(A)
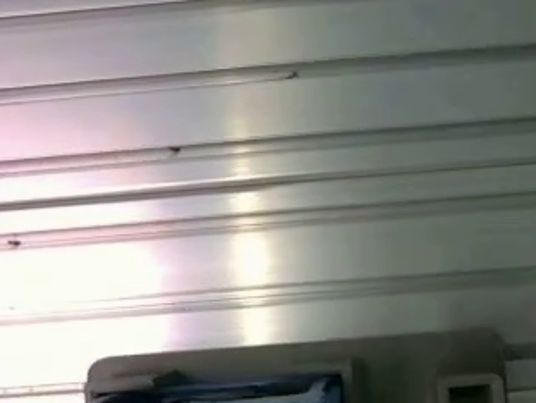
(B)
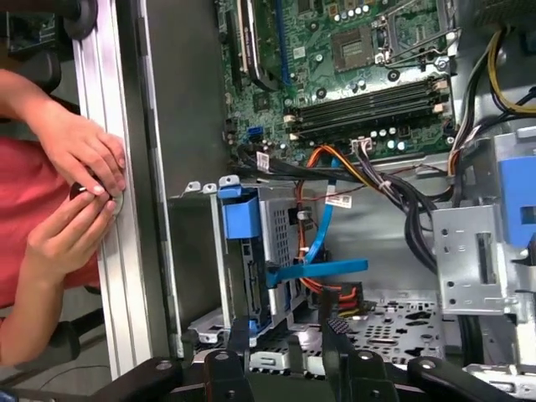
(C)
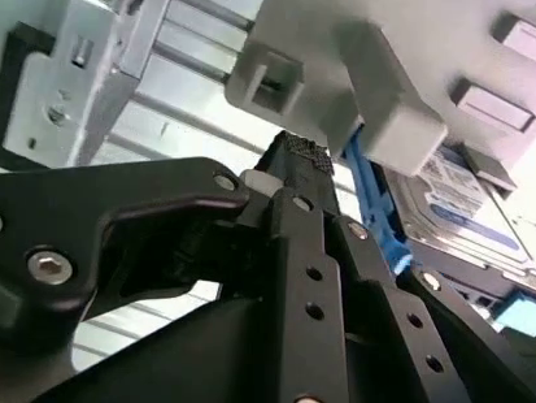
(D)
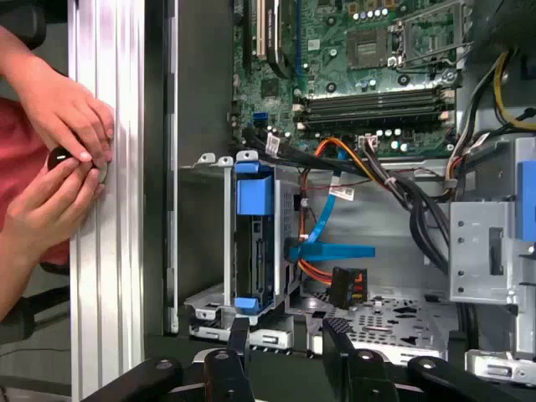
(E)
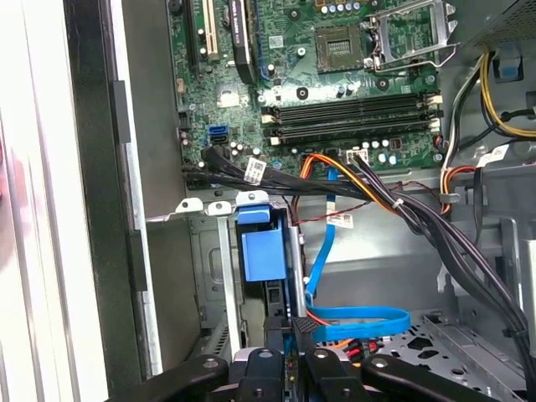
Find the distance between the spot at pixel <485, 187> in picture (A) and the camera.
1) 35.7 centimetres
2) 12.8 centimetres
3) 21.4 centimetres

1

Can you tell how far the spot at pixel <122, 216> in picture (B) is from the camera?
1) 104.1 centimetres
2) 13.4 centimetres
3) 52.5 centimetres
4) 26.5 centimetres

3

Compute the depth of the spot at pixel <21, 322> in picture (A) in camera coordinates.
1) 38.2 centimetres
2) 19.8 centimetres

1

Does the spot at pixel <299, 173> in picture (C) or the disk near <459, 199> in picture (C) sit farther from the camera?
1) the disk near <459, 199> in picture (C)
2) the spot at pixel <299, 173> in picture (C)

1

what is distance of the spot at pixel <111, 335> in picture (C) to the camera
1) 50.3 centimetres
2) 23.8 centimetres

1

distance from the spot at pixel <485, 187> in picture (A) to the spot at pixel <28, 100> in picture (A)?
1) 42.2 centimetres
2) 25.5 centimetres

2

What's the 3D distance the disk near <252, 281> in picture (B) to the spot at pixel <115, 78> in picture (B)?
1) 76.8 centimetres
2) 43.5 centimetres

2

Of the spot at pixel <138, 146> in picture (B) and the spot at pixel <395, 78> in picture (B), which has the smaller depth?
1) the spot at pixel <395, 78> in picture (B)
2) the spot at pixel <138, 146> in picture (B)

2

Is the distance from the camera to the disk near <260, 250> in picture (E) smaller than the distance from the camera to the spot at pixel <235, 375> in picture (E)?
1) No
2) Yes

1

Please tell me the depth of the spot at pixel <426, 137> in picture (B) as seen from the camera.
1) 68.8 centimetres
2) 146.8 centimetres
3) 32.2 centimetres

3

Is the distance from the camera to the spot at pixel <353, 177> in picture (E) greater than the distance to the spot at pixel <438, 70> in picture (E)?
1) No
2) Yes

1

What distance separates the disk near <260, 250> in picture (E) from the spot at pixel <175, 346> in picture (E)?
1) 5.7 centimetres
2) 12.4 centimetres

2

